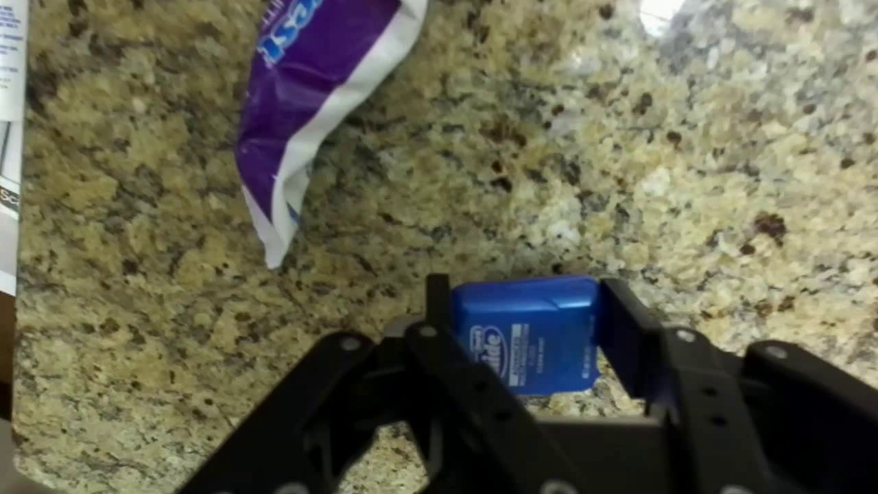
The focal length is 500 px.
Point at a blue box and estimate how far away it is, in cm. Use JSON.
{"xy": [532, 357], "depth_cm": 15.7}
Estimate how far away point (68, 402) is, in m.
0.253
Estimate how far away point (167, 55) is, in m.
0.175
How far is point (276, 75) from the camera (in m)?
0.143
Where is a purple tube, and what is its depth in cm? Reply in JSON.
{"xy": [312, 96], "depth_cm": 14.7}
